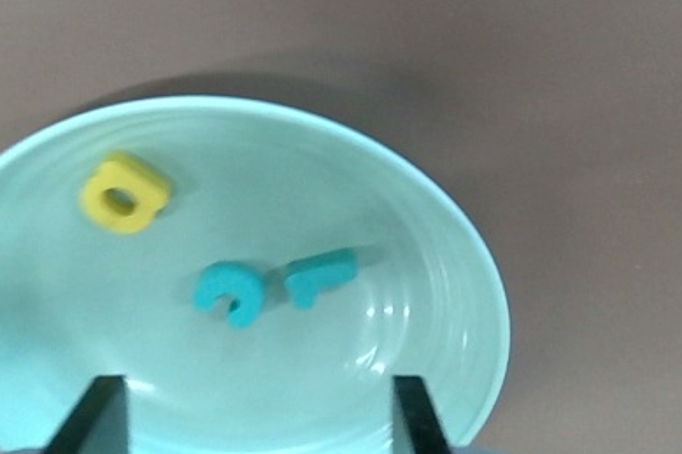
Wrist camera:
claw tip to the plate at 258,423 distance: 12cm
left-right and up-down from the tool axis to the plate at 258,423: left 1cm, down 6cm
